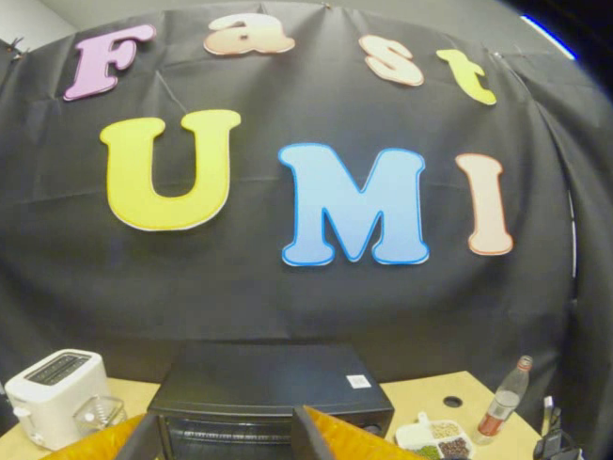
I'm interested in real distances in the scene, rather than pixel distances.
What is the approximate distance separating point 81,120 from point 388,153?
0.81 meters

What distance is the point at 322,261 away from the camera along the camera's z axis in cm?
69.7

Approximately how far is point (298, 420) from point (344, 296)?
59.2 centimetres

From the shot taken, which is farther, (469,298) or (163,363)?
(469,298)

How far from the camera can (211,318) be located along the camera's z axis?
655 mm

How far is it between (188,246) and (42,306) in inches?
19.99

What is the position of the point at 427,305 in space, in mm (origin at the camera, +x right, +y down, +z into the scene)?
(332, 203, 734)

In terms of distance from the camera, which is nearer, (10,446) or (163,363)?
(10,446)

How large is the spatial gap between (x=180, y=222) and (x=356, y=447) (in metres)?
0.64

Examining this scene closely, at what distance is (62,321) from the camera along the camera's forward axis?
0.59 metres

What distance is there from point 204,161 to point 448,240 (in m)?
0.65

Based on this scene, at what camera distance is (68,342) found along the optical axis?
0.60 meters

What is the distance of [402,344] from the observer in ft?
2.40

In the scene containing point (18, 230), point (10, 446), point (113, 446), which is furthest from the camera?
point (18, 230)

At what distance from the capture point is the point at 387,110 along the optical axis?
2.441 ft

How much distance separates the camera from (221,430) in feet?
1.32

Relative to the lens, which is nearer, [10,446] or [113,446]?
[113,446]

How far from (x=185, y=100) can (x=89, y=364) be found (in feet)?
2.44

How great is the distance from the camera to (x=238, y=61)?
0.69 m

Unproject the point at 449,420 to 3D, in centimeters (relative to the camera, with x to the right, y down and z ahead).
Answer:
(37.1, 44.0, 49.5)

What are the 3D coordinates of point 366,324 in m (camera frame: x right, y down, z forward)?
(0.159, 0.254, 0.711)

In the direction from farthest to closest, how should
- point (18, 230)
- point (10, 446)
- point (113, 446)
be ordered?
point (18, 230) > point (10, 446) > point (113, 446)

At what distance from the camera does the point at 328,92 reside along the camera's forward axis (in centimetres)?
71.8
